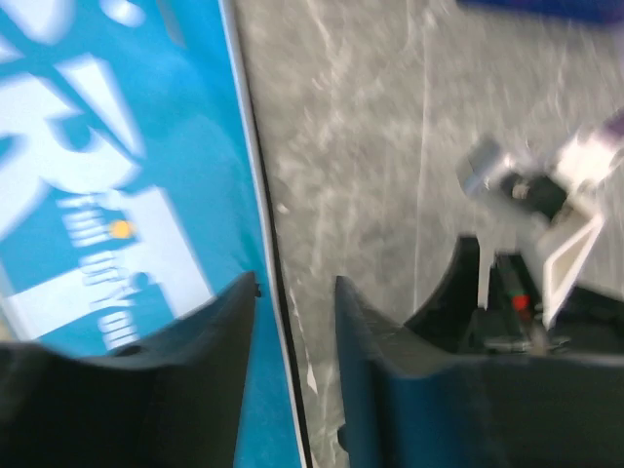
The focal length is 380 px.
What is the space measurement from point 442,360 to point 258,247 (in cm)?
18.9

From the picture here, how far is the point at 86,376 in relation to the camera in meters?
0.041

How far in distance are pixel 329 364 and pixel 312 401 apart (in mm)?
31

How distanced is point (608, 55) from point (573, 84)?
0.374 feet

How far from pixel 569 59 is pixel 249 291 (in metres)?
0.599

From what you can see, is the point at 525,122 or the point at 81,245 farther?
the point at 525,122

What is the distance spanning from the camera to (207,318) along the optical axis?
9.7cm

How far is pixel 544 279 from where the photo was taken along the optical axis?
15.4 centimetres

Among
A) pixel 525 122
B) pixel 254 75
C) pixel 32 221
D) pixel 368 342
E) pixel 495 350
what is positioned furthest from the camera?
pixel 525 122

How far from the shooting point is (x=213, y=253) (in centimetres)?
24.1

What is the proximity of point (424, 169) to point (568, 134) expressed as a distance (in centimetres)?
25.8

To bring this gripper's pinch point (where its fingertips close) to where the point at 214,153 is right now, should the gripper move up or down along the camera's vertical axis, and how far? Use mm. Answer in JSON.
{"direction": "up", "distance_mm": 71}

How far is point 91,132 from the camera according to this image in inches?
9.25

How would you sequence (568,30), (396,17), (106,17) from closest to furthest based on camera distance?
1. (106,17)
2. (396,17)
3. (568,30)

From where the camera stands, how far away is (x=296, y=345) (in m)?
0.305

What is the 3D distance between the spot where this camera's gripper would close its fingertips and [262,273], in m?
0.107

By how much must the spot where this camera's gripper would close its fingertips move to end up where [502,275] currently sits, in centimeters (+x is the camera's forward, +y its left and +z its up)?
(3.0, -9.7, -0.1)

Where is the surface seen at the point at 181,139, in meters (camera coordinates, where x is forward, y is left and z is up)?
(0.244, 0.083, 0.062)

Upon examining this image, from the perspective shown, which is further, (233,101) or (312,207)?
(312,207)

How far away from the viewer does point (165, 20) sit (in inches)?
9.92

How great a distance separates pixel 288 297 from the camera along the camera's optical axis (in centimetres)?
30.7

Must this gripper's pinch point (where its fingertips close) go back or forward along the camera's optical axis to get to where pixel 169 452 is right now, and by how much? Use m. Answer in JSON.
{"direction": "back", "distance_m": 0.084}

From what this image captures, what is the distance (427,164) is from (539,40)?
27.8cm

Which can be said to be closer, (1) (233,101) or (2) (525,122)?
(1) (233,101)

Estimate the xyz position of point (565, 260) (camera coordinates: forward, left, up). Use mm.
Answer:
(151, -102, -10)

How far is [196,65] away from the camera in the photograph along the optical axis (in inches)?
9.91

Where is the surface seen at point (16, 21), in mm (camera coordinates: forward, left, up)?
(231, 180, 131)
